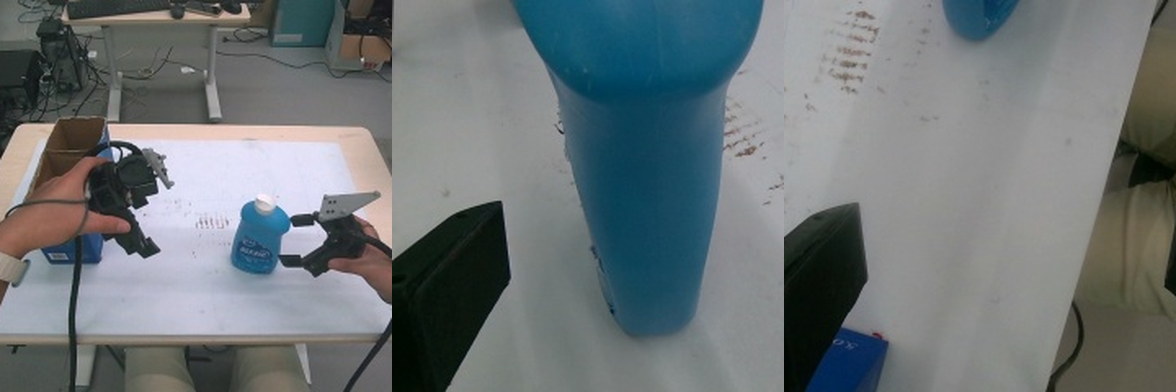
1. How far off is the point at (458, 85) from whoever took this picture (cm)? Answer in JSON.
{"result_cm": 33.9}
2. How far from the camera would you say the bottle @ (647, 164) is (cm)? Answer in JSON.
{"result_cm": 7.5}
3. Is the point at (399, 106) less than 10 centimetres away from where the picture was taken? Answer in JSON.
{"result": false}
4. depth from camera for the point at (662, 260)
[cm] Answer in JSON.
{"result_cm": 11.0}
